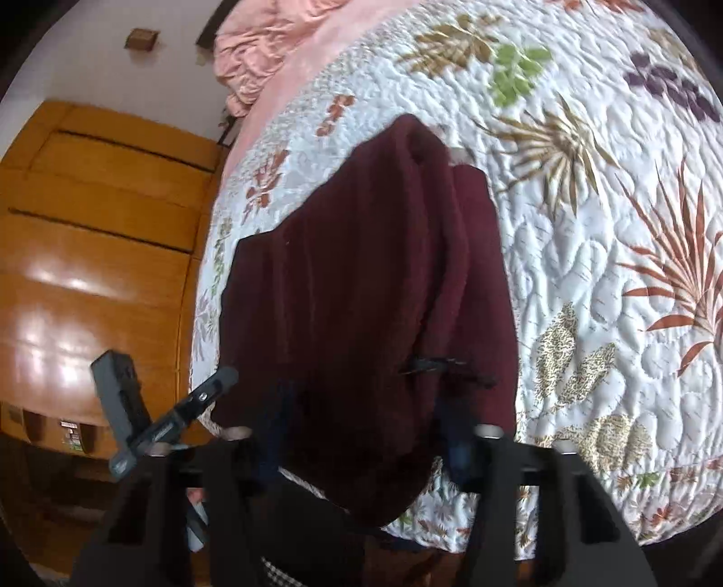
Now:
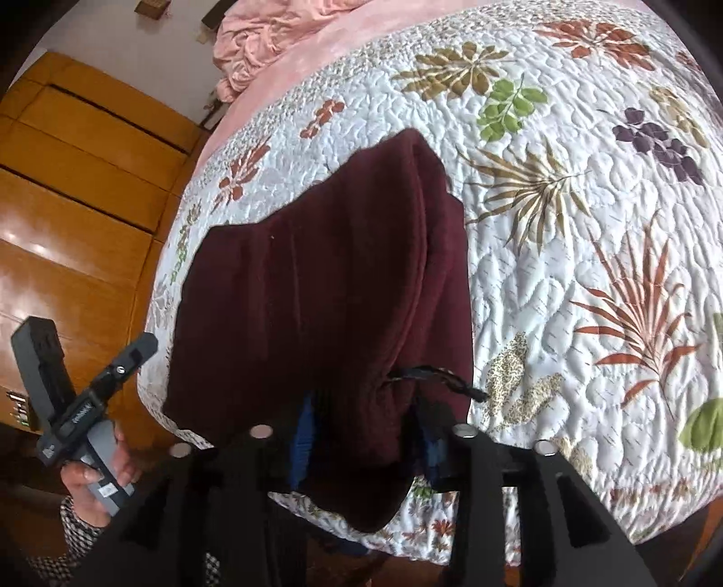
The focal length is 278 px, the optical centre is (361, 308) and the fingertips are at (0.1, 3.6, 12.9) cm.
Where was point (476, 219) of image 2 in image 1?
[505, 188]
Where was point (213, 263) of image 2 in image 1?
[243, 274]
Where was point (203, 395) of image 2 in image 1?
[247, 401]
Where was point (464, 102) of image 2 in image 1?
[471, 73]
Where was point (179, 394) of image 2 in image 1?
[224, 403]
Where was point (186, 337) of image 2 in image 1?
[227, 347]
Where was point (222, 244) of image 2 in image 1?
[248, 255]
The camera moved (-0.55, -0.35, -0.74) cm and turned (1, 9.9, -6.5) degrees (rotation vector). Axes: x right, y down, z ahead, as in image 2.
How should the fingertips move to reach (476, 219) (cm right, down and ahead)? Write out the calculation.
Same point in image 1: (505, 188)
Lens distortion: too large to triangulate
Depth: about 16.8 cm
Right of the camera: about 7.7 cm
Down from the camera: about -6.0 cm
From the fingertips = (right, down, depth) - fingertips = (7.7, -6.0, 16.8) - (0.1, 3.6, 12.9) = (7.6, -9.6, 3.9) cm
Would the fingertips close on that exact spot? no
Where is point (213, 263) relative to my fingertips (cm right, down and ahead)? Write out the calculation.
Same point in image 1: (243, 274)
Lens distortion: too large to triangulate
Depth: about 23.7 cm
Right of the camera: about -14.2 cm
Down from the camera: about -4.4 cm
From the fingertips = (right, down, depth) - fingertips = (-14.2, -4.4, 23.7) - (0.1, 3.6, 12.9) = (-14.3, -8.0, 10.8) cm
Would the fingertips close on that exact spot? no
